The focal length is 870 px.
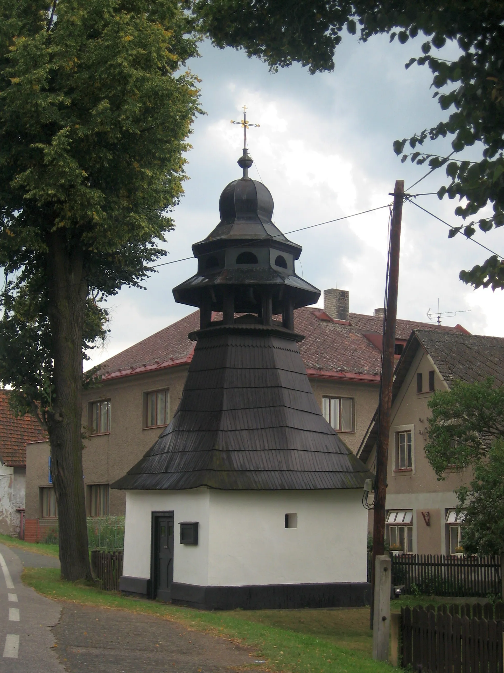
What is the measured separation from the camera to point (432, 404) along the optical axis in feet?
61.7

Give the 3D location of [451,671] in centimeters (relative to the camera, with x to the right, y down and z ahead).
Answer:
(253, 423, 1098)

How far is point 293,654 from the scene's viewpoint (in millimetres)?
11281

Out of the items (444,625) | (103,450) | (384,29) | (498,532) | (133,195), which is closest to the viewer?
(384,29)

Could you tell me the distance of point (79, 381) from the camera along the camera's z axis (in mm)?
21344

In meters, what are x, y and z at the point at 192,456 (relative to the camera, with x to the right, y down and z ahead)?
(-1.38, 2.77, 20.05)

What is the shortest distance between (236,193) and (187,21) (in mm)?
11042

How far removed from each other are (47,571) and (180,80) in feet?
42.2

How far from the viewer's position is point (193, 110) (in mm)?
21078

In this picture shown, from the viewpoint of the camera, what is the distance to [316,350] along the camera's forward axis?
1345 inches

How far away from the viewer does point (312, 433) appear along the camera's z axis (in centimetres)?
2094

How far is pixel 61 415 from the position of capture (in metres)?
20.8

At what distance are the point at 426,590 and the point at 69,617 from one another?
13.1 m

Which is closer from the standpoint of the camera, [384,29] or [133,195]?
[384,29]

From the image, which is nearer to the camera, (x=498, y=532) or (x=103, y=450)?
(x=498, y=532)

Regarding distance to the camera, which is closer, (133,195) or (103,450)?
(133,195)

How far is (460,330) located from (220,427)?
24.1 meters

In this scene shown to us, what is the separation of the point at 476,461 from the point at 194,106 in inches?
419

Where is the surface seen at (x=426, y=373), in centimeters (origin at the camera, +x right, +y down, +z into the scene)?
(568, 121, 2830)

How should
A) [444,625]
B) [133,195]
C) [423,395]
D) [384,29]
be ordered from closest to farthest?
[384,29] < [444,625] < [133,195] < [423,395]

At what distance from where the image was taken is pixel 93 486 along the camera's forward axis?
1407 inches

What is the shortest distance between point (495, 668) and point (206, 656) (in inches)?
139

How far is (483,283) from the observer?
9484 mm
